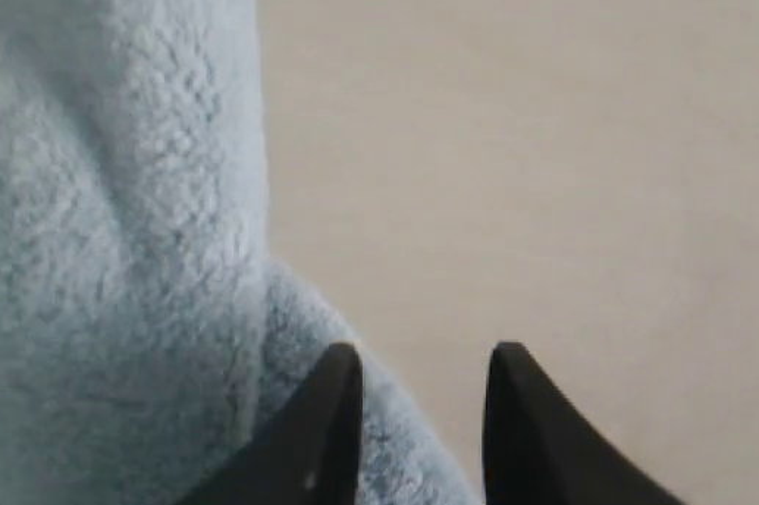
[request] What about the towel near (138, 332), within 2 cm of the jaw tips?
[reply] No.
